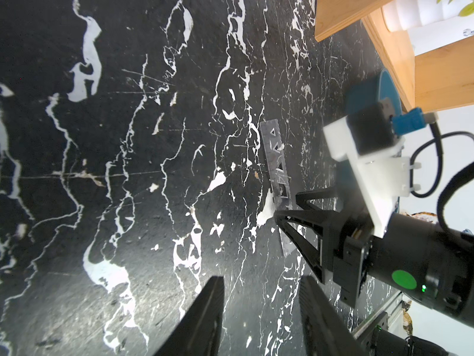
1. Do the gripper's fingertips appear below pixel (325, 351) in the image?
No.
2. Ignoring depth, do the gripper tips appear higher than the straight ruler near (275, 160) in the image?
No.
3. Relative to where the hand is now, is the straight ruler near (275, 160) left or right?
Easy: right.
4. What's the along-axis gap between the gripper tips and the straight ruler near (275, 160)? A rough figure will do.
The straight ruler near (275, 160) is 0.16 metres ahead.
